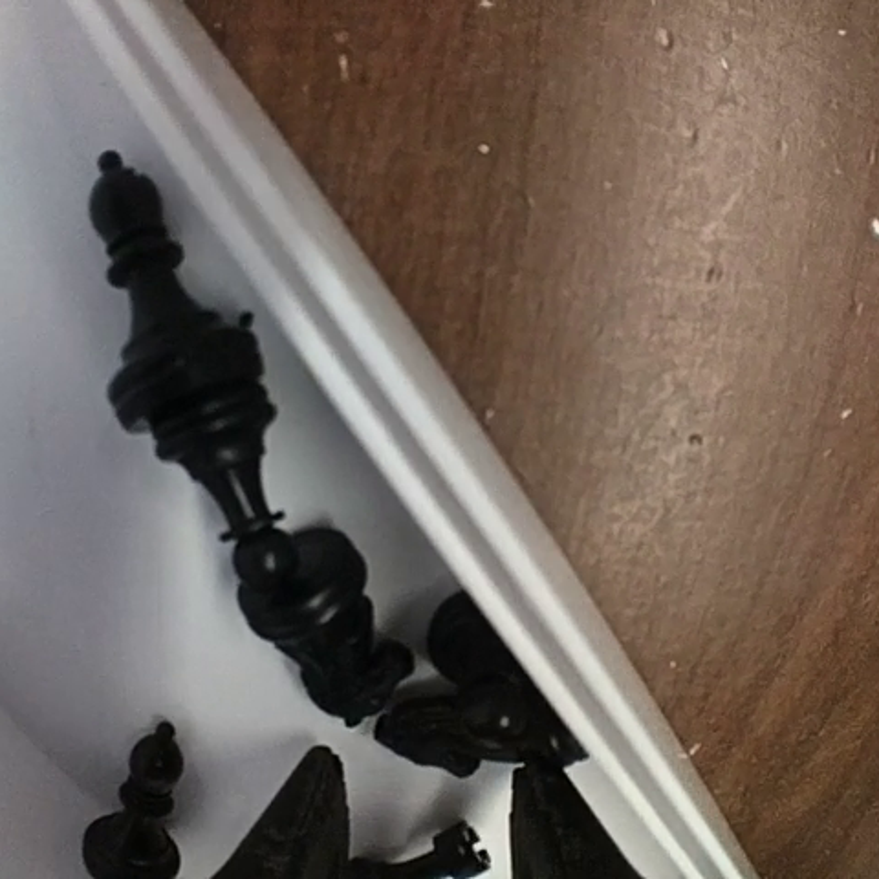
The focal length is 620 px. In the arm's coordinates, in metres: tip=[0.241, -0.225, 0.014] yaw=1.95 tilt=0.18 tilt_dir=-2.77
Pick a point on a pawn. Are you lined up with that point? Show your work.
Pawn: at (127, 843)
Where the gripper would land: (429, 776)
Error right in the image ≈ -0.055 m
Error up in the image ≈ -0.016 m
Image right, in the arm's axes = (cos(yaw), sin(yaw)) = (cos(1.95), sin(1.95)) = (-0.370, 0.929)
Image up, in the arm's axes = (-sin(yaw), cos(yaw)) = (-0.929, -0.370)
Move = error right × image right + error up × image up = -0.055 × (-0.370, 0.929) + (-0.016) × (-0.929, -0.370) = (0.035, -0.045) m
New position = tip + move = (0.241, -0.225) + (0.035, -0.045) = (0.276, -0.270) m
Distance to move = √(0.035² + (-0.045)²) = 0.057 m
Lined up (within 0.02 m)? 0.057 ≥ 0.02, so no
